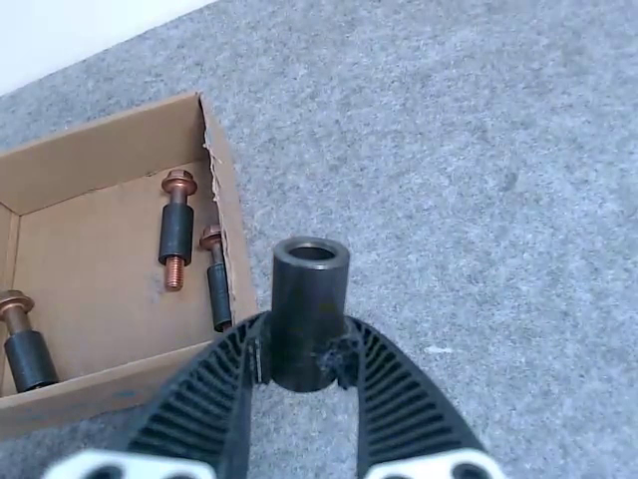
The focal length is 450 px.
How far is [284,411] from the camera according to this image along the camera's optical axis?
0.22 m

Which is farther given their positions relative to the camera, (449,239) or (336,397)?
(449,239)

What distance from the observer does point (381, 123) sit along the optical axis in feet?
0.94

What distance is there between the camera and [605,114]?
0.856ft

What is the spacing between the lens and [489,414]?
0.669ft

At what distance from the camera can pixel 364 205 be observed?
264mm

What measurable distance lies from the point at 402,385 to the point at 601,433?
0.15m

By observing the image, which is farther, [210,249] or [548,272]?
[210,249]

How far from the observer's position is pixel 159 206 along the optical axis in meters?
0.29

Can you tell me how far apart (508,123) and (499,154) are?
0.91 inches

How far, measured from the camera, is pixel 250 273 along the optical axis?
0.25 m

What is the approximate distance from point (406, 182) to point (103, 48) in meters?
0.29

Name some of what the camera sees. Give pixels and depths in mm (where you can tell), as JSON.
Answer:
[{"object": "black sleeve", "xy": [310, 300]}, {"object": "box", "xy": [110, 379], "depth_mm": 188}]

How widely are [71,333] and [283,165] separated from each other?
0.16 m

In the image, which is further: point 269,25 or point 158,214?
point 269,25

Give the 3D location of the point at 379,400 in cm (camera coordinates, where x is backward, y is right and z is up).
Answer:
(-9.4, 1.0, -3.4)

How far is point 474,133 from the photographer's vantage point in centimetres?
27.2

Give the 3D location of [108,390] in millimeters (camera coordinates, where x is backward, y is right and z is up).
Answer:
(-199, -98, -66)
